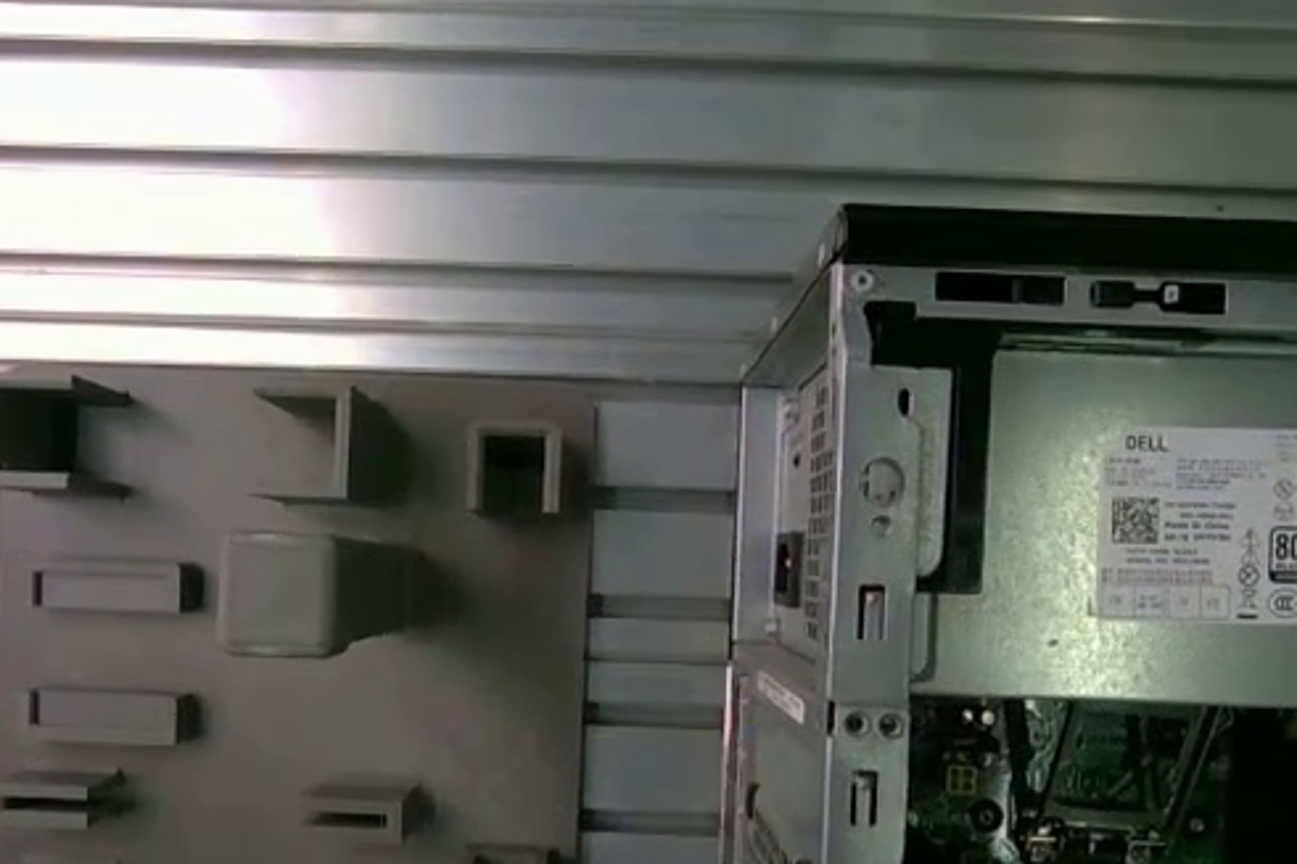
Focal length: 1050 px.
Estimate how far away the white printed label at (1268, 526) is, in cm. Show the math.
Real span ≈ 4.2 cm
Edge pixels: (1266, 624), (1271, 432)
Span in pixels = sqrt((1271 - 1266)^2 + (624 - 432)^2) = 192 px
Distance = focal length * real span / span in pixels = 1050 * 4.2 / 192 = 23.0 cm
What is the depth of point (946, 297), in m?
0.216
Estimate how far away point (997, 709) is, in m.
0.366
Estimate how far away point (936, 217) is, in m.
0.212
